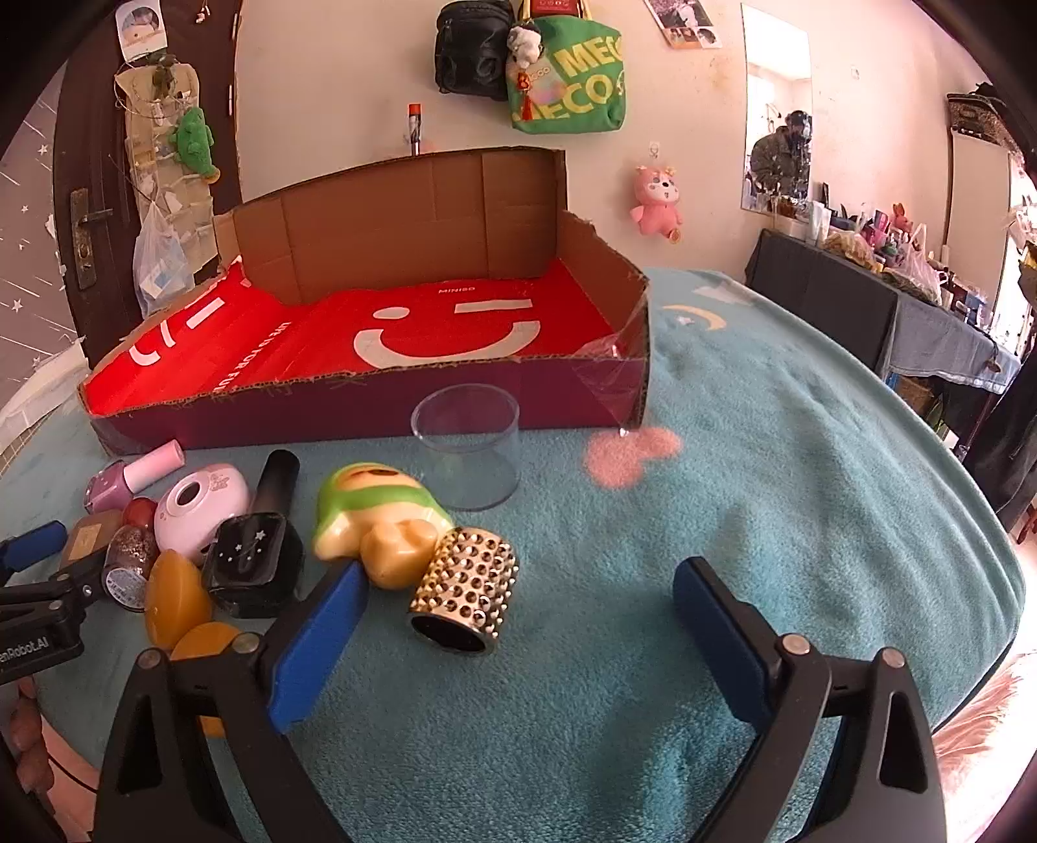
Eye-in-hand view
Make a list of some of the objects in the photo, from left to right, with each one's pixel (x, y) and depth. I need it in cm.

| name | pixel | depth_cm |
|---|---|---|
| black nail polish bottle | [253, 565] | 10.5 |
| red cardboard box | [345, 299] | 34.8 |
| yellow green toy figurine | [377, 514] | 11.0 |
| gold studded cylinder | [459, 603] | 9.7 |
| clear plastic cup | [468, 456] | 13.1 |
| pink plush toy | [656, 190] | 94.5 |

